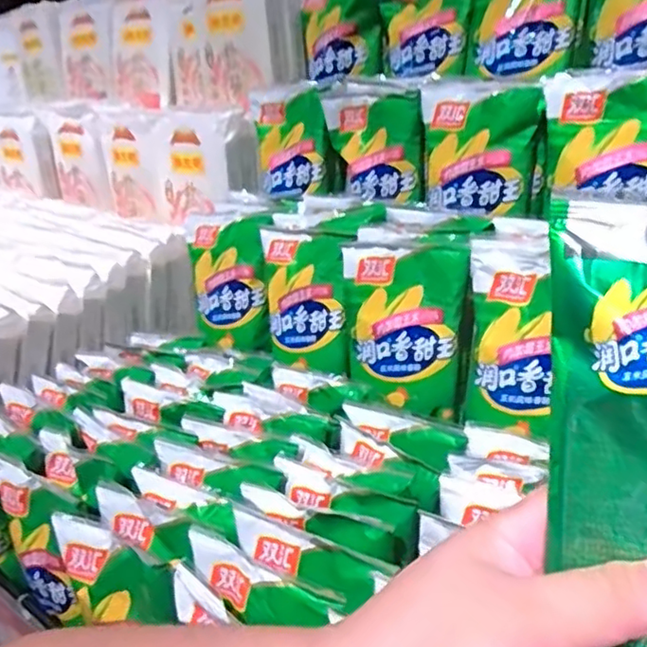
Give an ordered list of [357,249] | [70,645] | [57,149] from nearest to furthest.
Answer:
[70,645], [357,249], [57,149]

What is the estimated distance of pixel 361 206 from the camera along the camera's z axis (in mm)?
582

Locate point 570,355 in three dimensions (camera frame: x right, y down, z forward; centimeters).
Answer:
(8.1, 1.1, 19.9)

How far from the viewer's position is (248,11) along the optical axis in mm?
665

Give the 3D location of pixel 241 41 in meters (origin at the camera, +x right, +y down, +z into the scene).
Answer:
(-0.091, -0.313, 0.702)

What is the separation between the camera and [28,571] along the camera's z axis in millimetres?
440

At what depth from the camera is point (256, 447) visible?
45.3 centimetres

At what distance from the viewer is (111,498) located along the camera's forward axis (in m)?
0.414

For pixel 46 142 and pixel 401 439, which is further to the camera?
pixel 46 142

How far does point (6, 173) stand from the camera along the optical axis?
0.935 metres

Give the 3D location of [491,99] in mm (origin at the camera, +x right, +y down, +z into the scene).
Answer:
(136, -180, 500)

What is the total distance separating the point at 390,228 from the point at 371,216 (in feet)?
0.144

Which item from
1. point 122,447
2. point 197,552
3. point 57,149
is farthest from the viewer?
point 57,149

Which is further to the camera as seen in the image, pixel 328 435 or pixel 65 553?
pixel 328 435

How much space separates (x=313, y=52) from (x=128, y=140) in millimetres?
255

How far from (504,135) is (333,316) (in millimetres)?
207

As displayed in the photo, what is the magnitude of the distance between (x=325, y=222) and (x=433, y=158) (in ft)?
0.369

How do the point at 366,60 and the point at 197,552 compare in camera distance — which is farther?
the point at 366,60

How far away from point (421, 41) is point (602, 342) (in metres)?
0.518

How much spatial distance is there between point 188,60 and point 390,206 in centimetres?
44.7

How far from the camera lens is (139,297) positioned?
0.657 m

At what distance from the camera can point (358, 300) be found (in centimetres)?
51.5

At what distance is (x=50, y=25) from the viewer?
0.959m
